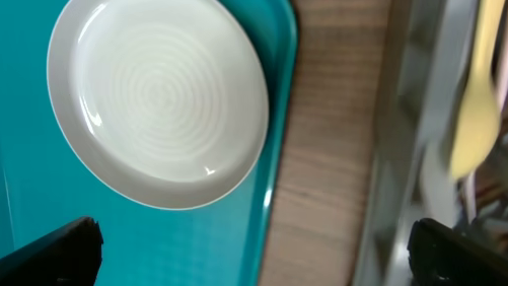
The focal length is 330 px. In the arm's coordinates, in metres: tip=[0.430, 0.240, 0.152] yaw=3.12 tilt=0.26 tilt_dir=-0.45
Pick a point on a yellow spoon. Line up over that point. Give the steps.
Yellow spoon: pixel (479, 117)
Going straight down, the gripper lands at: (307, 98)
Gap right in the image ≈ 0.088 m
Gap up in the image ≈ 0.014 m (measured parallel to the ground, though from here the point appears below the landing spot)
Image right, in the arm's axes = (cos(yaw), sin(yaw)) = (cos(3.12), sin(3.12)) = (-1.000, 0.022)
Image up, in the arm's axes = (-sin(yaw), cos(yaw)) = (-0.022, -1.000)
Move = gap right × image right + gap up × image up = 0.088 × (-1.000, 0.022) + 0.014 × (-0.022, -1.000) = (-0.088, -0.012) m
New position = tip + move = (0.430, 0.240) + (-0.088, -0.012) = (0.342, 0.228) m
Distance to move = √((-0.088)² + (-0.012)²) = 0.089 m
Lined up before moving (within 0.02 m)? 0.089 ≥ 0.02, so no
